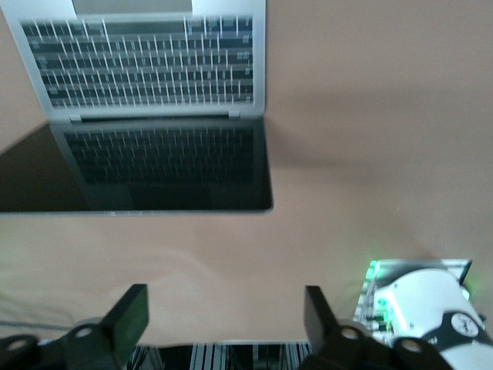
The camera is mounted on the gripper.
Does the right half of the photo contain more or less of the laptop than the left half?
less
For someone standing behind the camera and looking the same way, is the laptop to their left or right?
left
